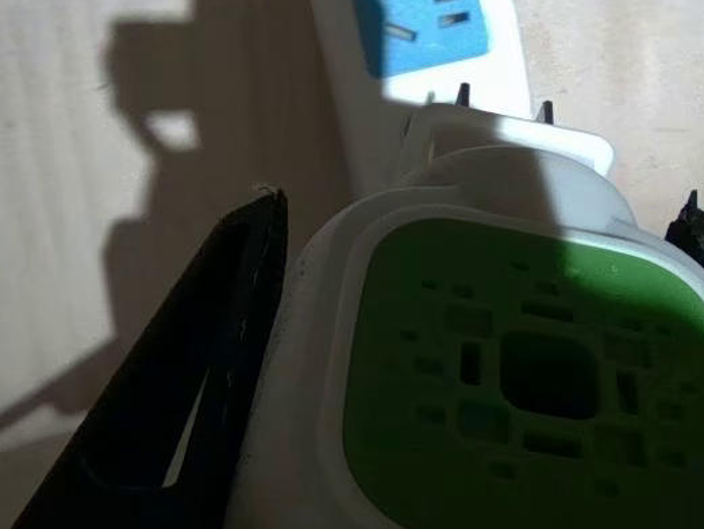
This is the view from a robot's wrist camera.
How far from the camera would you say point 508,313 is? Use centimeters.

~8.8 cm

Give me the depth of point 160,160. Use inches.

~10.2 in

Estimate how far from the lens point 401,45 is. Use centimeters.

~22.8 cm

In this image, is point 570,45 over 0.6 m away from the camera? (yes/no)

no

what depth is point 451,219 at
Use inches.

~3.8 in

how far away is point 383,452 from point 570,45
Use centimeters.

~21.1 cm

